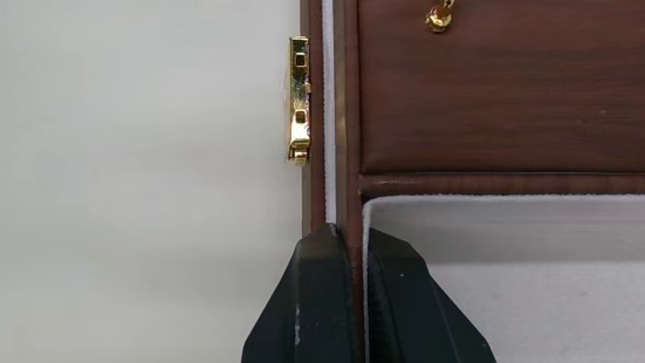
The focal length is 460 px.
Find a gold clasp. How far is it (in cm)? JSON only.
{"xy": [297, 81], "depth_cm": 11.8}
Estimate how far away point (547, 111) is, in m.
0.083
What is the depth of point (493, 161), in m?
0.080
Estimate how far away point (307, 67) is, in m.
0.117
